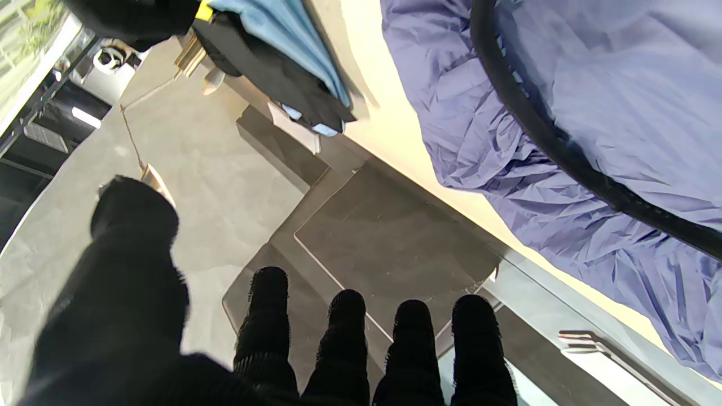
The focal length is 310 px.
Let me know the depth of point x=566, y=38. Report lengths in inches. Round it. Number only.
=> 5
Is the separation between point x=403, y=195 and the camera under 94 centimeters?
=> Yes
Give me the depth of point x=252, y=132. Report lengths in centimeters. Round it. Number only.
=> 80
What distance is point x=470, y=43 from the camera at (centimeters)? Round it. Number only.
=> 18
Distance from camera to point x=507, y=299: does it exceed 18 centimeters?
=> Yes
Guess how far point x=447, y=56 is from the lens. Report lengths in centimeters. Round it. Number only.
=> 21
